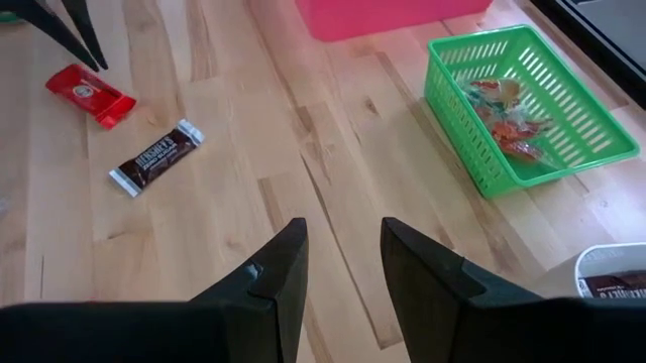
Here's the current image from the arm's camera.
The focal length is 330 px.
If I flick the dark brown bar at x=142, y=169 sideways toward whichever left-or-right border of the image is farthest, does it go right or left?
Right.

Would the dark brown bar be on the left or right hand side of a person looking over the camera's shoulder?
Left.

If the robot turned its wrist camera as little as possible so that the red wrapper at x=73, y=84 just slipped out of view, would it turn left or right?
Right.

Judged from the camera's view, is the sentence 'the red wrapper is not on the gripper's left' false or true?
False.

